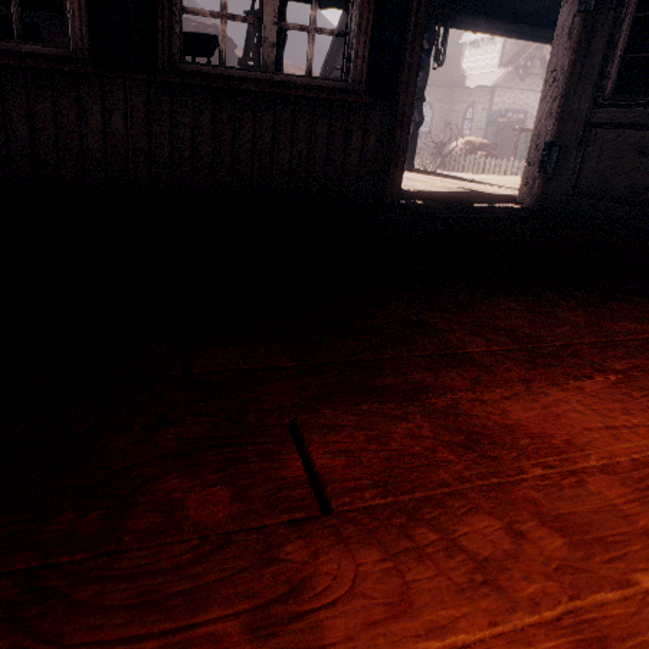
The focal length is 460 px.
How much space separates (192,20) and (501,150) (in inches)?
2148

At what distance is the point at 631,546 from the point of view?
2.57ft

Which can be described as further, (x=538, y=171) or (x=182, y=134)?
(x=538, y=171)

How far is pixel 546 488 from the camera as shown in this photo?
882 mm

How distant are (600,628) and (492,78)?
32.5 metres

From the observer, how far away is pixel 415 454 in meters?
0.92

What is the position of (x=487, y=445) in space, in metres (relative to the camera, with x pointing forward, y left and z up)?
(0.97, -0.32, -0.24)

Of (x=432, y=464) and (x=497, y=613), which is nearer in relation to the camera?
(x=497, y=613)

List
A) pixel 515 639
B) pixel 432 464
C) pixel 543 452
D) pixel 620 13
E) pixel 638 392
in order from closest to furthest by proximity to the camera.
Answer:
pixel 515 639
pixel 432 464
pixel 543 452
pixel 638 392
pixel 620 13

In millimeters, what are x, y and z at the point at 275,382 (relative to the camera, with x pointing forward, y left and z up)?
(1107, 121, -133)

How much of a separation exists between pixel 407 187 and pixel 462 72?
1219 inches

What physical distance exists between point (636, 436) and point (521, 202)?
13.9 feet

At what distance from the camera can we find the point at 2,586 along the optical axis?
587 mm

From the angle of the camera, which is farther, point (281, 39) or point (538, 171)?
point (281, 39)

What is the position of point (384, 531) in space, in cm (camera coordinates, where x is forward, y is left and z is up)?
(75, -9, -31)

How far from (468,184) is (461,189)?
0.94 m

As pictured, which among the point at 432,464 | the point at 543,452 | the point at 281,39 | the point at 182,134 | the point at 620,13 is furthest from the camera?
the point at 281,39

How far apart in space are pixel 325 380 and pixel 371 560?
19.4 inches

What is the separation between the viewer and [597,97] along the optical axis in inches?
158

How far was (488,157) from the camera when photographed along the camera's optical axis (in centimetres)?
1961

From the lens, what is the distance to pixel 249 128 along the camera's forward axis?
11.1 ft

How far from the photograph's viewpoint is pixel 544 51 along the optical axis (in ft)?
90.3

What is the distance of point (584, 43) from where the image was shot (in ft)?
13.1
